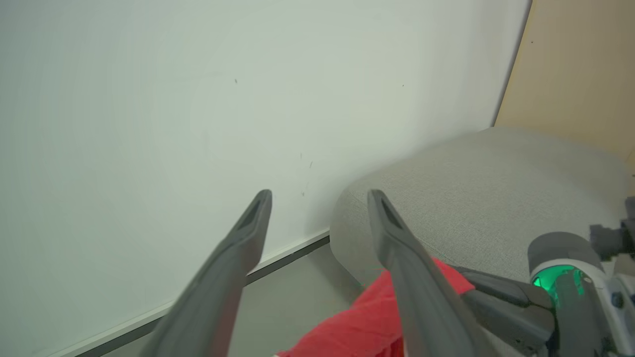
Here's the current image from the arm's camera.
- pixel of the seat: (486,188)
